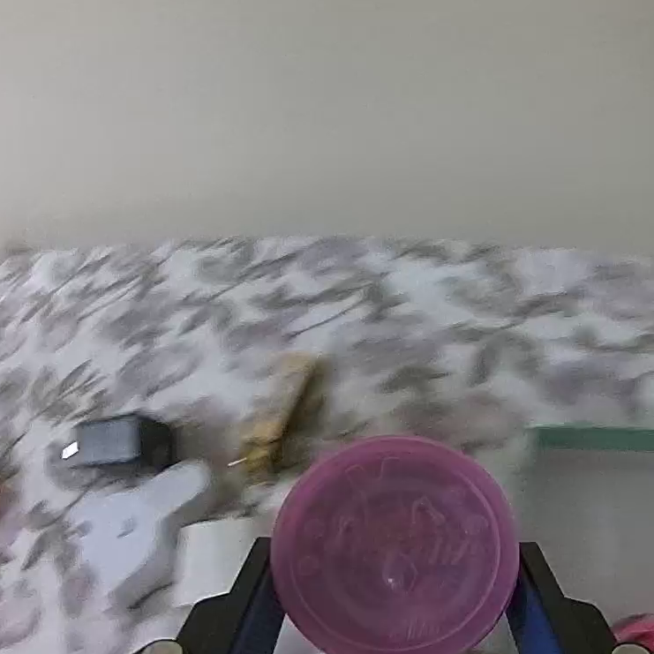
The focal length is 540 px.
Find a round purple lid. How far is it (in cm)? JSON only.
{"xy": [397, 537], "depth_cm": 10.4}
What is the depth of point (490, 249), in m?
0.377
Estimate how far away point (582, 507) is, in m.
0.238
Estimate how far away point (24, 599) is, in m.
0.244
